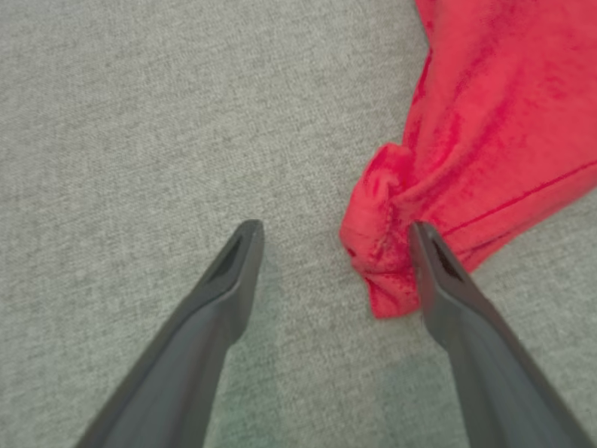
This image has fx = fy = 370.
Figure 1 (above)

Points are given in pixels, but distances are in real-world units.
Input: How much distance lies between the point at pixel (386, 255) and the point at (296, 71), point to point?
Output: 7cm
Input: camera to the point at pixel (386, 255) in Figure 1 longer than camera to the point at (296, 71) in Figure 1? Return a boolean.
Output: False
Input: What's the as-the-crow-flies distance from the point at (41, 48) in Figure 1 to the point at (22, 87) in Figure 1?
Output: 2cm
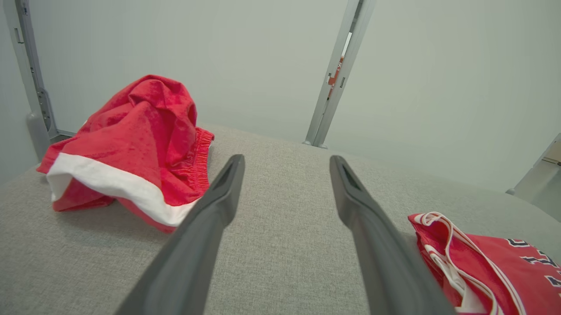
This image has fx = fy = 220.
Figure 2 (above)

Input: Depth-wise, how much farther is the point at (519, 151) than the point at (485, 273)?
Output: 63cm
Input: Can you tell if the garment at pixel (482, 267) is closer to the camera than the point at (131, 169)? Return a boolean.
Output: False
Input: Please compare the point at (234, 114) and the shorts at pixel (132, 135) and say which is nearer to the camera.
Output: The shorts at pixel (132, 135)
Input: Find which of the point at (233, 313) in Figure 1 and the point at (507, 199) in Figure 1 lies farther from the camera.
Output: The point at (507, 199) in Figure 1
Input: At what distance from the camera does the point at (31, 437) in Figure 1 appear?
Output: 10cm
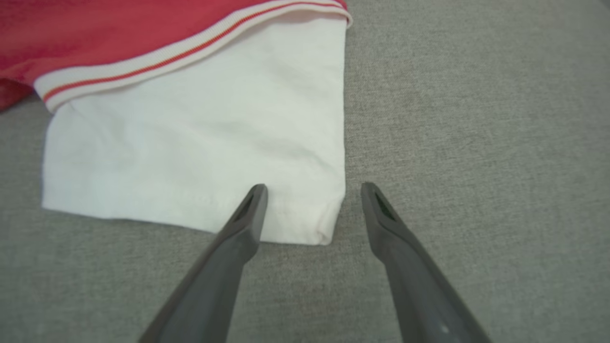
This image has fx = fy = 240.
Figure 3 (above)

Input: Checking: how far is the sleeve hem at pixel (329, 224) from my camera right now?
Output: 10cm
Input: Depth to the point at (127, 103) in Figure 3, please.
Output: 11cm
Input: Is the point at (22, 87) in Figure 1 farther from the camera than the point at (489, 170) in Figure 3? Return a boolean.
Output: True
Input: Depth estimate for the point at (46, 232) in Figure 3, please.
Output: 10cm
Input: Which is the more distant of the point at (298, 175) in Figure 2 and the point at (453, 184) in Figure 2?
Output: The point at (453, 184) in Figure 2
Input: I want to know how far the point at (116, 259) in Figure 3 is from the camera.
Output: 10cm
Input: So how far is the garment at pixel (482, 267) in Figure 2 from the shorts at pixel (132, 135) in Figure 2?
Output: 38cm
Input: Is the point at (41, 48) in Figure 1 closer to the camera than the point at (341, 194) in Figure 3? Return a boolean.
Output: False
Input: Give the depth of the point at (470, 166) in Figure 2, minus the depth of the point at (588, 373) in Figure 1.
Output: 79cm
